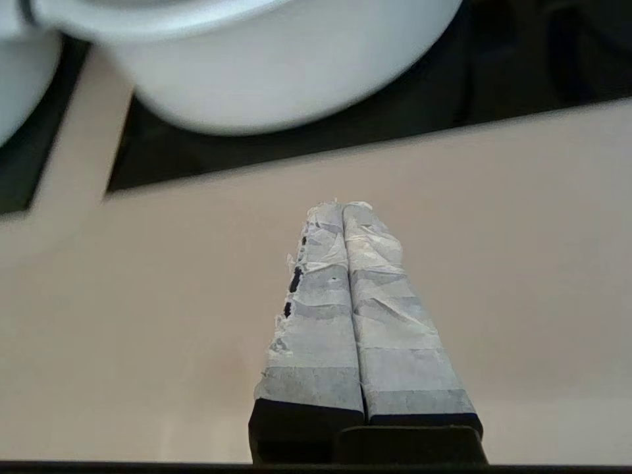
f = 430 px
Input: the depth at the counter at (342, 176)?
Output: 31cm
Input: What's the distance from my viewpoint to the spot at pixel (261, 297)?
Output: 28cm
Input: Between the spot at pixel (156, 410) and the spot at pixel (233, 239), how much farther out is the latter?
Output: 5cm
